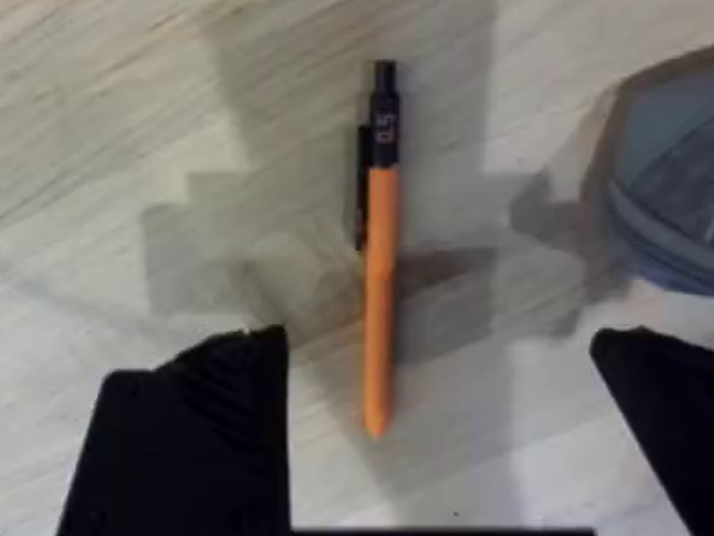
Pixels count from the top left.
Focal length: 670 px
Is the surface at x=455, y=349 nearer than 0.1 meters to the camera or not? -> Nope.
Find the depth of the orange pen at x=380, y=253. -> ~0.235 meters.
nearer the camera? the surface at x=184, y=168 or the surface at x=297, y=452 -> The surface at x=184, y=168.
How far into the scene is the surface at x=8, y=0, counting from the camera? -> ~0.195 meters.
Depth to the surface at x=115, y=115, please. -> ~0.213 meters.
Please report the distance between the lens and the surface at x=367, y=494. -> ~0.294 meters.
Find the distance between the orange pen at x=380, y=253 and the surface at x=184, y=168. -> ~0.073 meters.
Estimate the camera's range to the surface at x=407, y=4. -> ~0.213 meters.
